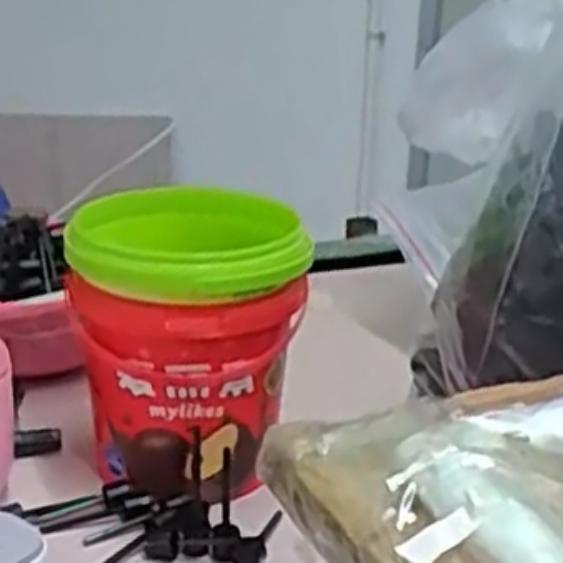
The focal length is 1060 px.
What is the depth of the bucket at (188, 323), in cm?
61.9
